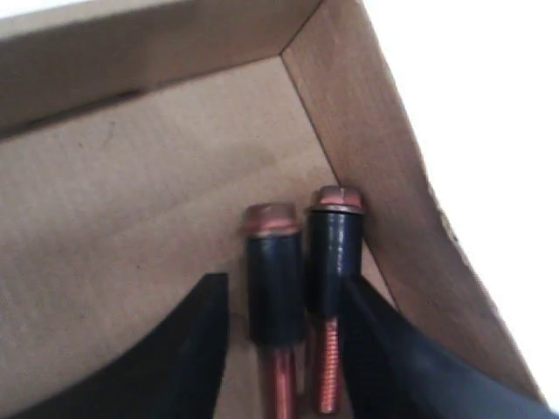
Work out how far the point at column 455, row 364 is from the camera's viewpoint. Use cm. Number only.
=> 7.4
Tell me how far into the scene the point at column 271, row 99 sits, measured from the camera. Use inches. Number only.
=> 6.7
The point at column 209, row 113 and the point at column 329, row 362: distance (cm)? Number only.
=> 9.5
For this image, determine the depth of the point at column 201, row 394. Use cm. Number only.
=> 8.7
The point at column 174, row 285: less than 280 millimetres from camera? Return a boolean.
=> true
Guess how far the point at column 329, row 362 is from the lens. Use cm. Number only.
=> 13.7
